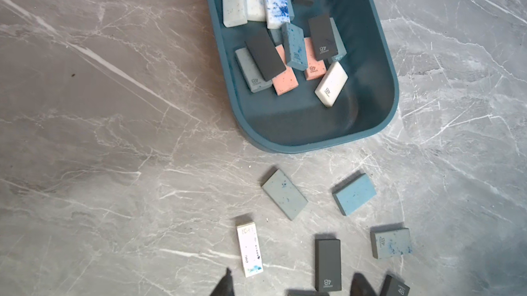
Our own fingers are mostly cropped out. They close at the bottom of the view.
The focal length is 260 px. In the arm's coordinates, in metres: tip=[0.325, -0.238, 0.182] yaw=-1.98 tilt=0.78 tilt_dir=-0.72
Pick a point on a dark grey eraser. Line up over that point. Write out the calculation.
Dark grey eraser: at (327, 245)
Spot straight below the gripper: (244, 245)
Gap right in the picture ≈ 0.083 m
Gap up in the picture ≈ -0.003 m
Picture right, in the arm's axes = (cos(yaw), sin(yaw)) = (cos(-1.98), sin(-1.98)) = (-0.398, -0.917)
Picture up, in the arm's axes = (-sin(yaw), cos(yaw)) = (0.917, -0.398)
Move = gap right * picture right + gap up * picture up = 0.083 * (-0.398, -0.917) + (-0.003) * (0.917, -0.398) = (-0.036, -0.075) m
Goal = tip + move = (0.325, -0.238) + (-0.036, -0.075) = (0.289, -0.313) m
Length of the move = sqrt((-0.036)^2 + (-0.075)^2) = 0.083 m
Lined up before moving (within 0.02 m)? 0.083 >= 0.02, so no
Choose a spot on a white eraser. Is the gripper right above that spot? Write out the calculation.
White eraser: at (332, 81)
Spot straight below the gripper: (244, 245)
Gap right in the picture ≈ 0.088 m
Gap up in the picture ≈ 0.159 m
Picture right, in the arm's axes = (cos(yaw), sin(yaw)) = (cos(-1.98), sin(-1.98)) = (-0.398, -0.917)
Picture up, in the arm's axes = (-sin(yaw), cos(yaw)) = (0.917, -0.398)
Move = gap right * picture right + gap up * picture up = 0.088 * (-0.398, -0.917) + 0.159 * (0.917, -0.398) = (0.111, -0.144) m
Goal = tip + move = (0.325, -0.238) + (0.111, -0.144) = (0.436, -0.382) m
Length of the move = sqrt(0.111^2 + (-0.144)^2) = 0.182 m
Lined up (within 0.02 m)? 0.182 >= 0.02, so no
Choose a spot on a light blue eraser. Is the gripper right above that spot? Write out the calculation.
Light blue eraser: at (358, 192)
Spot straight below the gripper: (244, 245)
Gap right in the picture ≈ 0.120 m
Gap up in the picture ≈ 0.047 m
Picture right, in the arm's axes = (cos(yaw), sin(yaw)) = (cos(-1.98), sin(-1.98)) = (-0.398, -0.917)
Picture up, in the arm's axes = (-sin(yaw), cos(yaw)) = (0.917, -0.398)
Move = gap right * picture right + gap up * picture up = 0.120 * (-0.398, -0.917) + 0.047 * (0.917, -0.398) = (-0.005, -0.129) m
Goal = tip + move = (0.325, -0.238) + (-0.005, -0.129) = (0.320, -0.367) m
Length of the move = sqrt((-0.005)^2 + (-0.129)^2) = 0.129 m
Lined up (within 0.02 m)? 0.129 >= 0.02, so no
